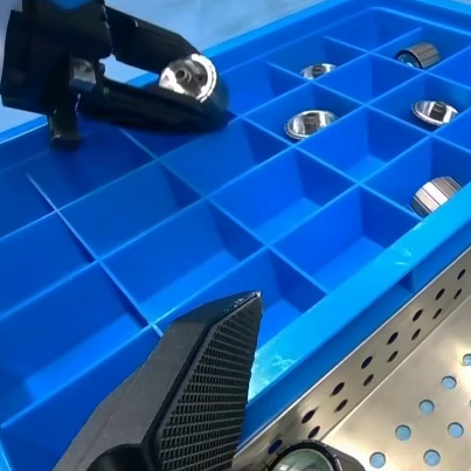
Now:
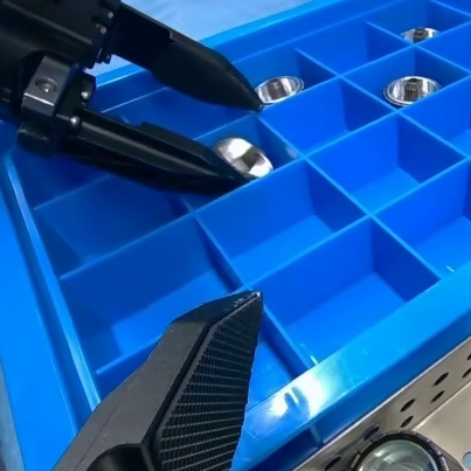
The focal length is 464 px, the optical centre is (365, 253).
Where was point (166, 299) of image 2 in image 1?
[82, 346]
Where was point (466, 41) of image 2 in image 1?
[359, 74]
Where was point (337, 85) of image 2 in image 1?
[239, 125]
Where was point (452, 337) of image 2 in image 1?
[338, 348]
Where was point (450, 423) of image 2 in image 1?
[359, 428]
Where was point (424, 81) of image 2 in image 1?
[321, 114]
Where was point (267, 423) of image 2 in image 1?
hidden
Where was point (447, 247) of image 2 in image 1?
[350, 266]
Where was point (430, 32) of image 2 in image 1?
[328, 67]
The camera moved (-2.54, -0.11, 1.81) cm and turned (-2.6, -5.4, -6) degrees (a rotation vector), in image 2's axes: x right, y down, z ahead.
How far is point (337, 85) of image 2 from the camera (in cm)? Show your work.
Match in image 1: (239, 125)
Lens distortion: small
With the camera's turn undone = (239, 125) rotated by (2.6, 5.4, 6) degrees = (298, 95)
Shift in x = 298 - 337 = -39 px
Pixels from centre = 298 - 365 = -67 px
Depth = (focal length * move right - pixels from centre * move ahead) / shift = (464 * (-2.54) - (-67) * 1.81) / (-39) = (-1178.56 - (-121.27)) / (-39) = -1057.29 / (-39) = 27.1 cm
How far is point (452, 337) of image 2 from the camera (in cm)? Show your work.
Match in image 1: (338, 348)
Lens distortion: small
With the camera's turn undone = (338, 348) rotated by (2.6, 5.4, 6) degrees = (373, 325)
Shift in x = 373 - 452 = -79 px
Pixels from centre = 373 - 365 = 8 px
Depth = (focal length * move right - pixels from centre * move ahead) / shift = (464 * (-2.54) - 8 * 1.81) / (-79) = (-1178.56 - 14.48) / (-79) = -1193.04 / (-79) = 15.1 cm
